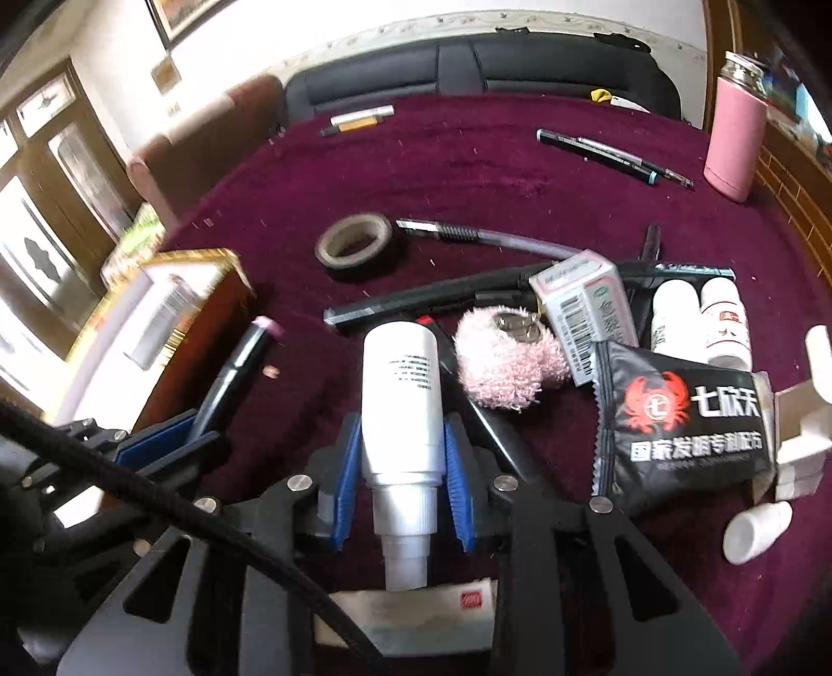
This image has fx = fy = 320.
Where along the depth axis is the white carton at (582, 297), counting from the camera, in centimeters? 10.7 cm.
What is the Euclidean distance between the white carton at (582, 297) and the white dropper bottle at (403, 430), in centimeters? 8.2 cm.
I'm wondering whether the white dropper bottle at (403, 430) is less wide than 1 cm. No.
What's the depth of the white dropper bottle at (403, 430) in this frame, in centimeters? 10.0 cm.
